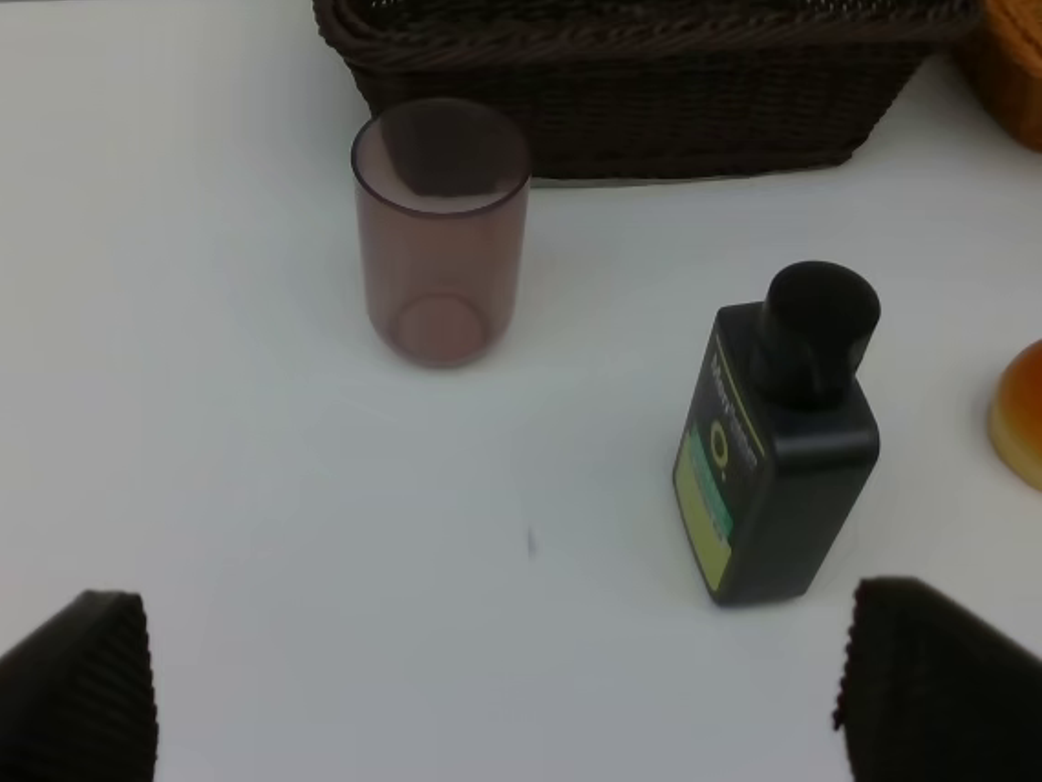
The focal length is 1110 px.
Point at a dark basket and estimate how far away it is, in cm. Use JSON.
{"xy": [653, 41], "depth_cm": 46.3}
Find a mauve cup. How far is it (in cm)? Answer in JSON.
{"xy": [443, 165], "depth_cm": 43.8}
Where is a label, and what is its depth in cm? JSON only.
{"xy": [723, 454], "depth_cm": 37.3}
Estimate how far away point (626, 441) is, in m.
0.45
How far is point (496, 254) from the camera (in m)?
0.43
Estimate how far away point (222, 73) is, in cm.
59.4
